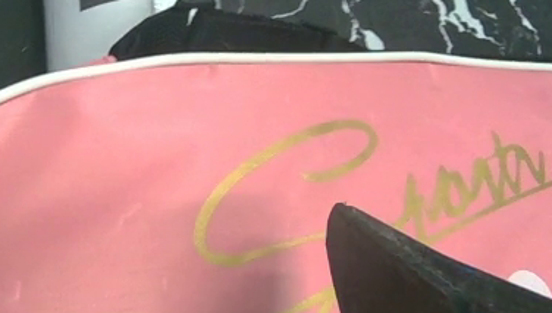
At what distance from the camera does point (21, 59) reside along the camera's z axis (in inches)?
9.71

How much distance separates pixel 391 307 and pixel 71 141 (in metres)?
0.091

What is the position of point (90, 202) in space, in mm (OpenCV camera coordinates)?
(-49, 12, 162)

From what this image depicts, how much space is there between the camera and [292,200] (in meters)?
0.188

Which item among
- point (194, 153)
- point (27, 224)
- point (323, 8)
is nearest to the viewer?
point (27, 224)

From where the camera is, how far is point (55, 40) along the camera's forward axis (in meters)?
0.227

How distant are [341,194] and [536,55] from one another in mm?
201

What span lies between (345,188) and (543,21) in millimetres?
216

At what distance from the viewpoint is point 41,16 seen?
0.837ft

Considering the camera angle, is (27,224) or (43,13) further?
(43,13)

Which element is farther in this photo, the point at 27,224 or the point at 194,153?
the point at 194,153

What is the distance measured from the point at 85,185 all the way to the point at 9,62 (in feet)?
0.363

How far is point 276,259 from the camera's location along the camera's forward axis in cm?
18.1

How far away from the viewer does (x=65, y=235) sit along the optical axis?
0.518ft

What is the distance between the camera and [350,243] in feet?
0.458

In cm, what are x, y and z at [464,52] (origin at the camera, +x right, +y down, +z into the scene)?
(9.0, -5.2, 33.6)

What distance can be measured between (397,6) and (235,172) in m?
0.179

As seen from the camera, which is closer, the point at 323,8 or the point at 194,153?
the point at 194,153

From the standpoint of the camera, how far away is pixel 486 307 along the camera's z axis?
0.304 ft

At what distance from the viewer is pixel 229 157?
18.3 cm

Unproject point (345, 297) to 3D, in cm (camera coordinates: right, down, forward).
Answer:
(1.4, 3.0, 14.3)

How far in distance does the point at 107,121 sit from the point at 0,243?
0.140 feet

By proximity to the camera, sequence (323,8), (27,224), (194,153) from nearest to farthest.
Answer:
1. (27,224)
2. (194,153)
3. (323,8)
